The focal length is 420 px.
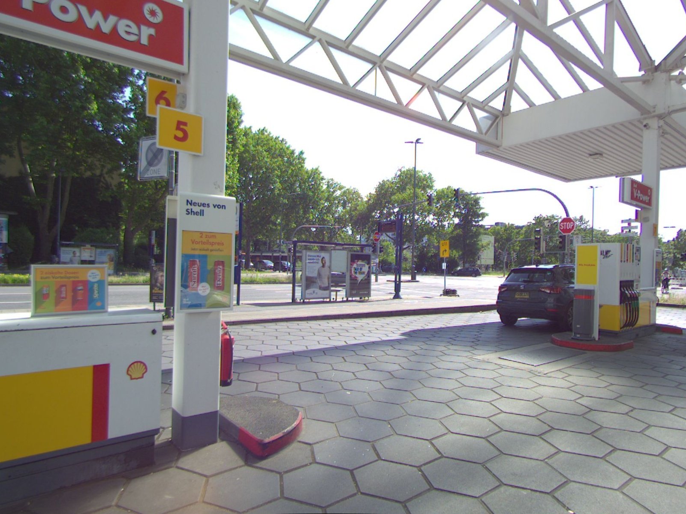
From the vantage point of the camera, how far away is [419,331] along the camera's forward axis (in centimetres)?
895

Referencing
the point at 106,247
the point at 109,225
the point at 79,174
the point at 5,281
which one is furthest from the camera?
the point at 79,174

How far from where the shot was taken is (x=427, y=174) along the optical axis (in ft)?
255

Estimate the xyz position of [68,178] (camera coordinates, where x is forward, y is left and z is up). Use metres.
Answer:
(40.39, 26.72, 7.33)

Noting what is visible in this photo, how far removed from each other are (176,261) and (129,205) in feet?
131

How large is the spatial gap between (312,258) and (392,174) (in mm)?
66177

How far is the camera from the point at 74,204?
4063 cm

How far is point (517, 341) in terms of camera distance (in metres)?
8.02

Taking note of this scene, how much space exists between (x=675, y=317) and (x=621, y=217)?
43.8 ft

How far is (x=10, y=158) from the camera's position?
37.5 metres

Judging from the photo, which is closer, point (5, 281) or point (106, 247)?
point (5, 281)

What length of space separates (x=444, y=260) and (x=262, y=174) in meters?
38.5

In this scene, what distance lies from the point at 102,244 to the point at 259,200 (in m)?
24.0

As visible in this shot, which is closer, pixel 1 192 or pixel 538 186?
pixel 538 186

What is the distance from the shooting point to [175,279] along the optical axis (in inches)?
121

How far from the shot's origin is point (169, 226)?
124 inches

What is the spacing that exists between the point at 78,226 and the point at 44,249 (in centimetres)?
340

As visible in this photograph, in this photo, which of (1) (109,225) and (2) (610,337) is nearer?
(2) (610,337)

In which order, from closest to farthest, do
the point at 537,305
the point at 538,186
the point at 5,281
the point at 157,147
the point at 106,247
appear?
the point at 157,147
the point at 537,305
the point at 5,281
the point at 538,186
the point at 106,247

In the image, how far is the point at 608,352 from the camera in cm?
723

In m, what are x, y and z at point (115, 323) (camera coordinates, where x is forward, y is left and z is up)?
(8.87, 4.85, -1.36)

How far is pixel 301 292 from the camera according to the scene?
16.3m

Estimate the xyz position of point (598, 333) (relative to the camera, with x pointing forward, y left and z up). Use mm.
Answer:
(8344, -4976, -1431)
